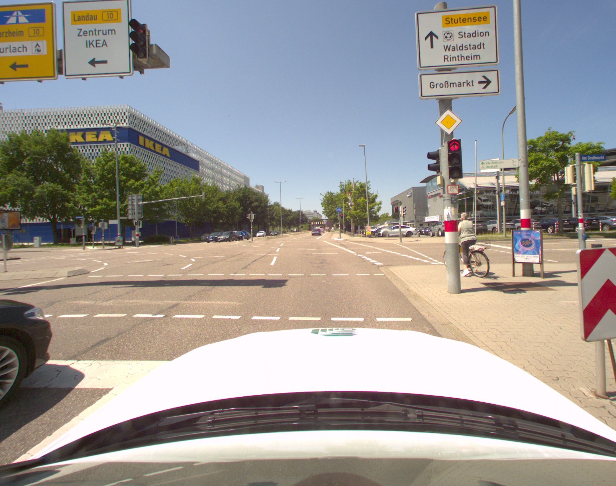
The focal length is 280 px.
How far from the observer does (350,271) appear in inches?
347

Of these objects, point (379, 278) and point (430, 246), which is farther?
point (430, 246)

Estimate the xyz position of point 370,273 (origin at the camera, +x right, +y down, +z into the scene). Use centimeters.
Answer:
(195, 92, 841)

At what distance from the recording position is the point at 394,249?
1555cm

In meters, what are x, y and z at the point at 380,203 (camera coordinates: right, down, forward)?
(8.76, -4.61, 31.86)

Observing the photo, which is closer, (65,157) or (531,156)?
(531,156)

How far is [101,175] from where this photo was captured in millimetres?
44659

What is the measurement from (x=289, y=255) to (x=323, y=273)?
6147 millimetres

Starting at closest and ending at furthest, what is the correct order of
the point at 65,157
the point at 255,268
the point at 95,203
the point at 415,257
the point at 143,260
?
the point at 255,268
the point at 415,257
the point at 143,260
the point at 95,203
the point at 65,157

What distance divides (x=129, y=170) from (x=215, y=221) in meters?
20.5

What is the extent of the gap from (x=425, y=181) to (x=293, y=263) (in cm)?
5973

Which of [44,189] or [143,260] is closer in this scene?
[143,260]

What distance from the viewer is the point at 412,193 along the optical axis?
72.5 meters

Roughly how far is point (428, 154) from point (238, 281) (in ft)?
19.2

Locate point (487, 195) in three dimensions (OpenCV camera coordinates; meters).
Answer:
(27.40, -7.06, 39.47)

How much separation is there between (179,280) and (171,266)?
3.93m

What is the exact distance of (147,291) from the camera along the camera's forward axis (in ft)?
23.2

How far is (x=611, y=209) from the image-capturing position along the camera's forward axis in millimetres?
36809

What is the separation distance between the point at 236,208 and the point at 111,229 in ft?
84.6

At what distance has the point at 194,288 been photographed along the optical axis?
22.9 feet

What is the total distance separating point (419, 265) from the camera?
948 cm

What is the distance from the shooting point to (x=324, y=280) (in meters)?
7.74

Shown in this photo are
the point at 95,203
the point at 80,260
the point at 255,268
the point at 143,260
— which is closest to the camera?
the point at 255,268
